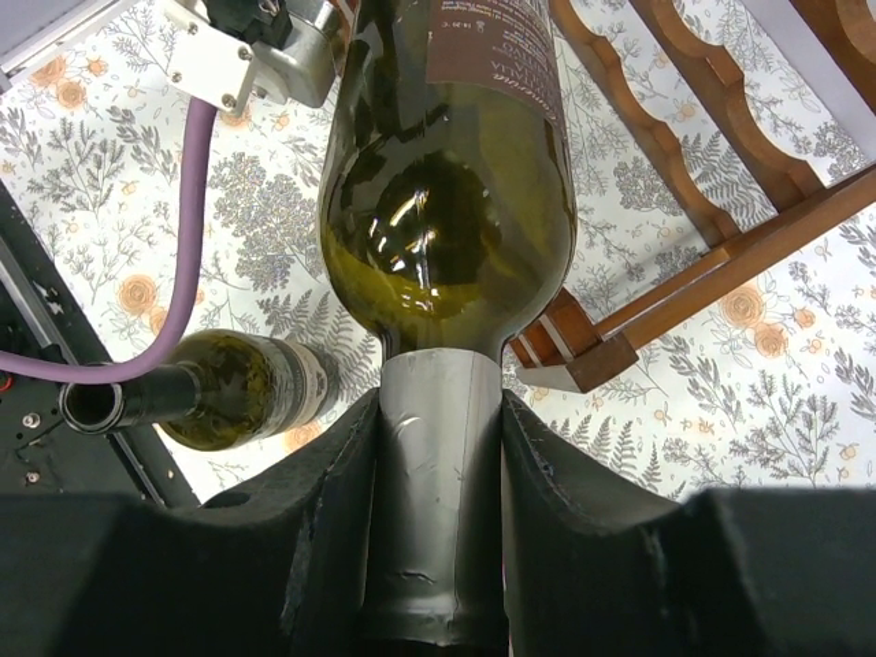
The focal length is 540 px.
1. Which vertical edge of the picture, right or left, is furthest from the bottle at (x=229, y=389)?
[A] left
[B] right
[B]
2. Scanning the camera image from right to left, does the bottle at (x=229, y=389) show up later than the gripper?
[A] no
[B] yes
[B]
